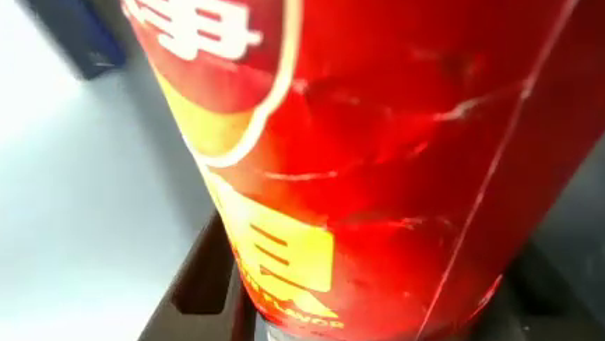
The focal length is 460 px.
Q: How far does the camera sit from the spot at (91, 2)?
A: 284mm.
Q: So how far away from us is the spot at (11, 85) in this picture?
A: 351mm.
Q: So is the spot at (581, 213) further from the camera than 370mm, would you say?
A: No.
Q: Camera-to-spot at (199, 197) range?
A: 263mm.
Q: Depth to the spot at (21, 134), please.
A: 318mm.
